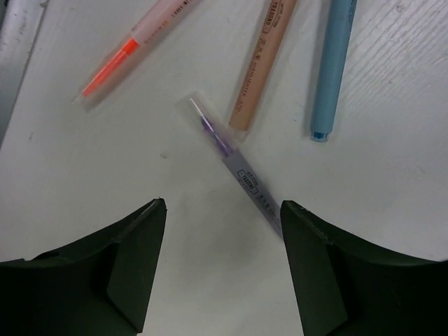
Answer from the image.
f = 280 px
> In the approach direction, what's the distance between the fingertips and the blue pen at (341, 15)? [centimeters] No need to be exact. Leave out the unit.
5
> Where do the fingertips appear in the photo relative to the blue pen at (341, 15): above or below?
below
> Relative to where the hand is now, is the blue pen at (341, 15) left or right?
right
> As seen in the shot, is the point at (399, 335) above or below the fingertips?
below
